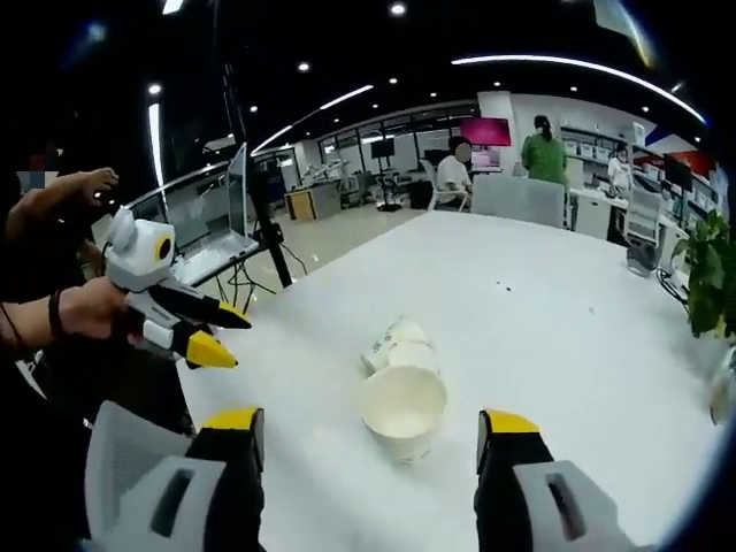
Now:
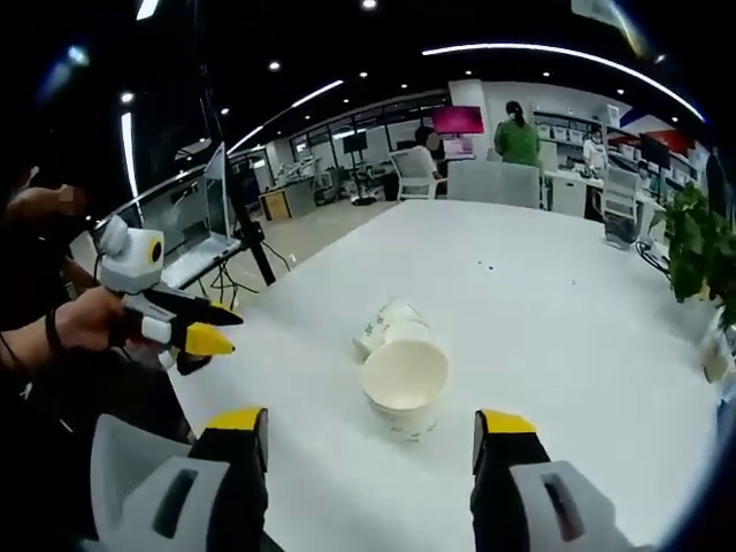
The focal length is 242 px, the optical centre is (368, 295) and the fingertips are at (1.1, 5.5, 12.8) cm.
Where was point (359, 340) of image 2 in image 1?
[365, 357]
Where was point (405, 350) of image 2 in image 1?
[405, 376]
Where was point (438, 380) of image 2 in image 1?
[436, 408]
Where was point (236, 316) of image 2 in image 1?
[244, 321]
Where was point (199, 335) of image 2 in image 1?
[200, 346]
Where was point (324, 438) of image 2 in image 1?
[323, 451]
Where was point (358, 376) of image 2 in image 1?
[360, 397]
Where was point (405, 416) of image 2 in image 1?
[399, 444]
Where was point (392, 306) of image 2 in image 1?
[401, 325]
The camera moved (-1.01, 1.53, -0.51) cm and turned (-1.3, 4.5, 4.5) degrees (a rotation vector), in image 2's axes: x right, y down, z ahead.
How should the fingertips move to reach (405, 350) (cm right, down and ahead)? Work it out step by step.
In image 1: (405, 376)
Lens distortion: too large to triangulate
Estimated depth ≈ 21.8 cm
Right of the camera = (x − centre x) × depth ÷ focal length = (405 − 368) × 21.8 ÷ 242 = 3.3 cm
Down from the camera = (y − centre y) × depth ÷ focal length = (350 − 295) × 21.8 ÷ 242 = 5.0 cm
Offset = (right, down, depth) − fingertips = (3.3, 5.0, 21.8) − (1.1, 5.5, 12.8) = (2.2, -0.5, 9.0) cm
Between the fingers? no
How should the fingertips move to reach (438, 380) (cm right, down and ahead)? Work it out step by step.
In image 1: (436, 408)
Lens distortion: too large to triangulate
Estimated depth ≈ 18.2 cm
Right of the camera ≈ 5.7 cm
Down from the camera ≈ 6.8 cm
Offset = (right, down, depth) − fingertips = (5.7, 6.8, 18.2) − (1.1, 5.5, 12.8) = (4.6, 1.3, 5.4) cm
Between the fingers? no
